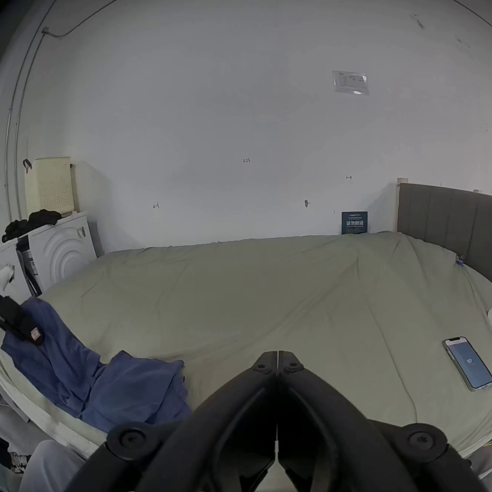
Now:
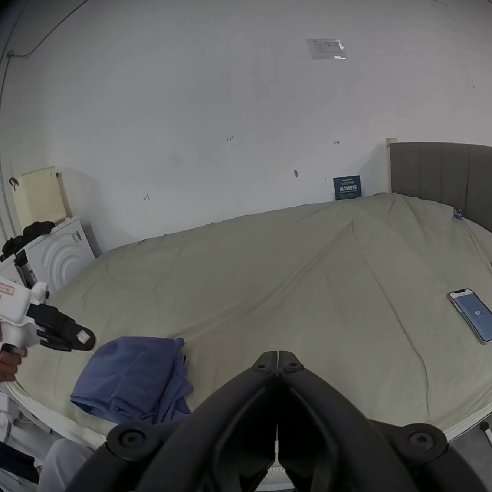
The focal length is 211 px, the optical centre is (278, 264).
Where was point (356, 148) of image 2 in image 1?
[367, 185]
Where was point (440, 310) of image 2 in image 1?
[434, 357]
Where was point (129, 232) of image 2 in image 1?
[134, 237]
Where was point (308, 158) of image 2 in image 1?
[320, 189]
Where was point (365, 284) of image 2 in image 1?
[366, 325]
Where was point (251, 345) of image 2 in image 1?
hidden
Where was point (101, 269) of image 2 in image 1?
[102, 271]
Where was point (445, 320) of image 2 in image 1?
[438, 366]
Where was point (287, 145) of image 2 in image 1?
[300, 175]
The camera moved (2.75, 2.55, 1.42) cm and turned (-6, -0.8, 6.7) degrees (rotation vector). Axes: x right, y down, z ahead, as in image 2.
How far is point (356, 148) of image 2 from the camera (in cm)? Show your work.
Same point in image 1: (367, 185)
Lens distortion: too large to triangulate
Estimated depth ≈ 109.3 cm
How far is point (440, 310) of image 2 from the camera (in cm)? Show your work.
Same point in image 1: (434, 357)
Lens distortion: too large to triangulate
Estimated depth ≈ 31.9 cm
